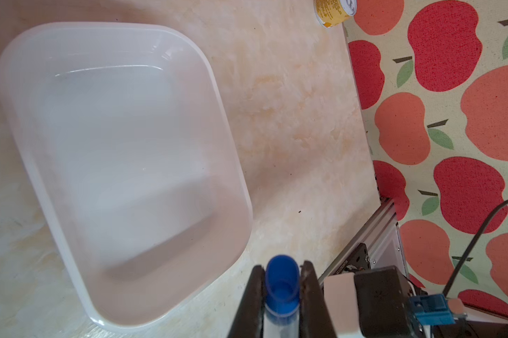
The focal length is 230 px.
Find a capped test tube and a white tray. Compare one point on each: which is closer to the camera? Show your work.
Capped test tube: pixel (279, 330), depth ≈ 8.4 cm
White tray: pixel (108, 27), depth ≈ 19.8 cm
Comparison: 8.4 < 19.8
Closer to the camera: capped test tube
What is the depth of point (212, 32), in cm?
34.2
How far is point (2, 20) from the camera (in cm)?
20.2
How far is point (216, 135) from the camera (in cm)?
27.8
